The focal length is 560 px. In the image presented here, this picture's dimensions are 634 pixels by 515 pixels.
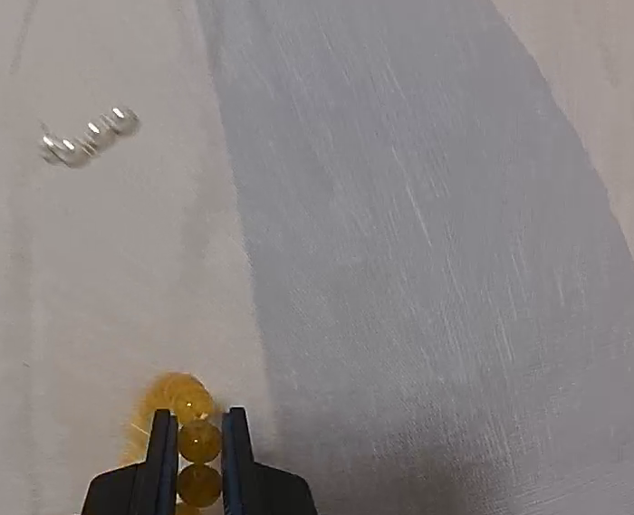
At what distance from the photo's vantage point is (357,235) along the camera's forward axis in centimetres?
19.4

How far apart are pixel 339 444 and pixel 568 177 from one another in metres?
0.135

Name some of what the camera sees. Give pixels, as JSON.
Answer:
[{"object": "yellow bead bracelet", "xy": [190, 440]}]

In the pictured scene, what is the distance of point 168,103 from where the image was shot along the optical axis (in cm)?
22.0

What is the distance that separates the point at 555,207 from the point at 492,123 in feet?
0.140

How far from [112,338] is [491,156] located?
0.156 metres

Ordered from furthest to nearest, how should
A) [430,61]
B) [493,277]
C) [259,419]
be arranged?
[430,61] > [493,277] > [259,419]

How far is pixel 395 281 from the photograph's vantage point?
0.187 metres

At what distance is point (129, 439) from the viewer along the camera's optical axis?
0.158m

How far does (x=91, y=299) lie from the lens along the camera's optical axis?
18.3 centimetres

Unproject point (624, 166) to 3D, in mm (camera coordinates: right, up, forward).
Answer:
(132, 39, 208)

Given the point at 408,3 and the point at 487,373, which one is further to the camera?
the point at 408,3

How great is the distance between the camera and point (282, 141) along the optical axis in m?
0.211

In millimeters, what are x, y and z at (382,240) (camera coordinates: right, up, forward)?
(23, 6, 193)

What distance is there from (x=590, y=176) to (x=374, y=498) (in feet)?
0.487

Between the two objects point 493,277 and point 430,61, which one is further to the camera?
point 430,61

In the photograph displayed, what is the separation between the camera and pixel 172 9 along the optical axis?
249 mm

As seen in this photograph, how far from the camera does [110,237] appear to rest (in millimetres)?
193
